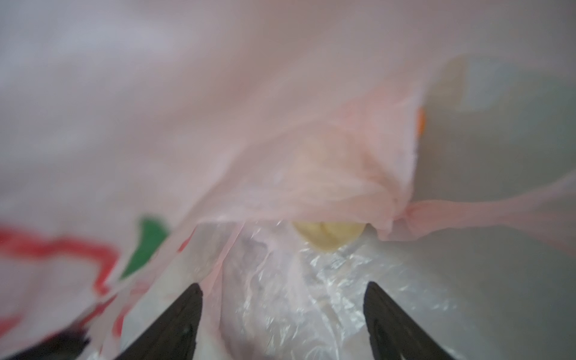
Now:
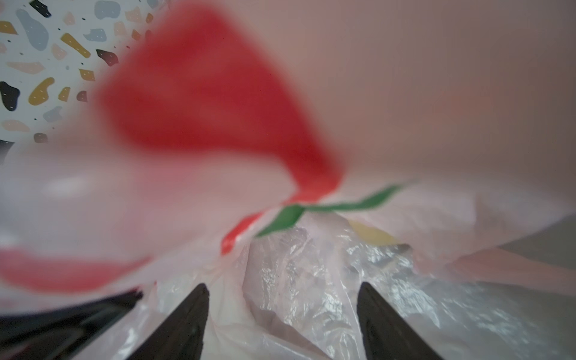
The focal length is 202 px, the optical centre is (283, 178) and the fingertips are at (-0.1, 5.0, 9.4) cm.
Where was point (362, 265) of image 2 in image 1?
[326, 274]
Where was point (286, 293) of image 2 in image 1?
[262, 323]
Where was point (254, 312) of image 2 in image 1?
[233, 352]
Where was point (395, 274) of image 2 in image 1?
[357, 275]
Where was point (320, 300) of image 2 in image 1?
[294, 321]
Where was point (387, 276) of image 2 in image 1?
[351, 278]
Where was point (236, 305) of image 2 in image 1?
[215, 348]
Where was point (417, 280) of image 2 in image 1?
[374, 274]
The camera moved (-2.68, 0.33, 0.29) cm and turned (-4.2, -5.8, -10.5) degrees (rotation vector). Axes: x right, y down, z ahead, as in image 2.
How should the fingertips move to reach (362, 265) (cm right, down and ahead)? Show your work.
Match in image 1: (326, 274)
Lens distortion: small
Without the rotation = (326, 274) rotated by (4.2, 5.8, 10.5) degrees = (329, 266)
Parallax in x = 329 - 362 = -33 px
Pixels from centre = 329 - 283 = 46 px
Depth = (focal length * move right - pixels from centre * move ahead) / parallax = (202 * (-2.68) - 46 * 0.29) / (-33) = (-541.36 - 13.34) / (-33) = -554.7 / (-33) = 16.8 cm
Right of the camera ~ 6.6 cm
Down from the camera ~ 6.9 cm
From the fingertips = (right, down, depth) - fingertips = (6.6, 6.9, 16.8) - (-0.1, 5.0, 9.4) = (6.7, 1.9, 7.4) cm
Between the fingers? no
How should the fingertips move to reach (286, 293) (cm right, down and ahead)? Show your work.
Match in image 1: (262, 323)
Lens distortion: small
Without the rotation = (262, 323) rotated by (4.2, 5.8, 10.5) degrees = (260, 296)
Parallax in x = 260 - 286 = -26 px
Pixels from centre = 260 - 283 = -23 px
Depth = (focal length * move right - pixels from centre * move ahead) / parallax = (202 * (-2.68) - (-23) * 0.29) / (-26) = (-541.36 - (-6.67)) / (-26) = -534.69 / (-26) = 20.6 cm
Right of the camera ~ 0.3 cm
Down from the camera ~ 11.1 cm
From the fingertips = (right, down, depth) - fingertips = (0.3, 11.1, 20.6) - (-0.1, 5.0, 9.4) = (0.4, 6.1, 11.2) cm
Between the fingers? no
